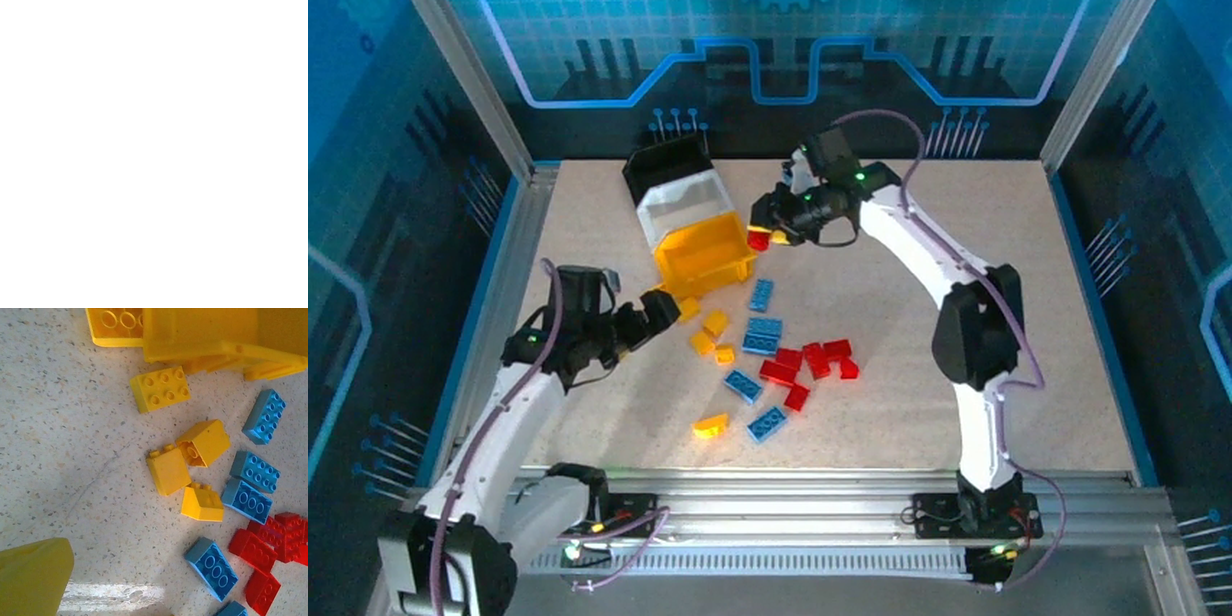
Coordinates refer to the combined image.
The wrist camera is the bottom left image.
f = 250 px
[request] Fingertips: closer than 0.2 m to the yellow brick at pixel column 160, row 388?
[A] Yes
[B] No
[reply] A
